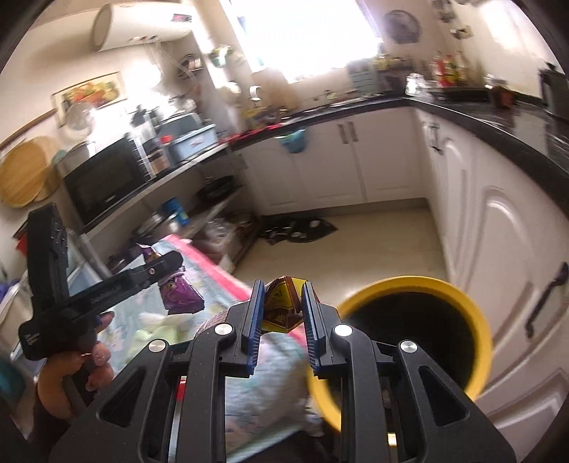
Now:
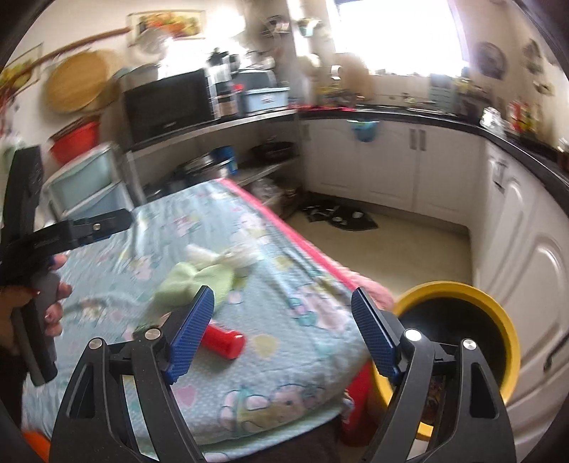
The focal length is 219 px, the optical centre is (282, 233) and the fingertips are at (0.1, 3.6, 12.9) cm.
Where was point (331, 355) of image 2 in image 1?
[254, 386]
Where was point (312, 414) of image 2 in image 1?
[260, 436]
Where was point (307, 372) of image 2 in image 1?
[236, 403]
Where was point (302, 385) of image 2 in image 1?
[235, 414]
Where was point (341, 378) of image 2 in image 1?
[273, 404]
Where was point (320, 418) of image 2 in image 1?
[274, 438]
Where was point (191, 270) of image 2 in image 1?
[145, 334]
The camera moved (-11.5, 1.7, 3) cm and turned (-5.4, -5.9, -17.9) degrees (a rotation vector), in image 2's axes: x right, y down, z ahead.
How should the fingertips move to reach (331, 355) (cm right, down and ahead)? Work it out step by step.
Match in image 1: (254, 386)
Lens distortion: too large to triangulate
Depth ≈ 20.5 cm
Right of the camera ≈ 5.2 cm
Down from the camera ≈ 13.0 cm
Offset = (right, down, depth) − fingertips = (5.2, 13.0, 20.5) − (0.1, 3.6, 12.9) = (5.1, 9.4, 7.6) cm
Is that point where the fingertips would close? no
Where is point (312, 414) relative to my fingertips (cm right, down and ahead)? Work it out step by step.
Match in image 1: (260, 436)
Lens distortion: too large to triangulate
Depth ≈ 18.6 cm
Right of the camera ≈ 3.4 cm
Down from the camera ≈ 20.7 cm
Offset = (right, down, depth) − fingertips = (3.4, 20.7, 18.6) − (0.1, 3.6, 12.9) = (3.3, 17.1, 5.7) cm
Is that point where the fingertips would close? no
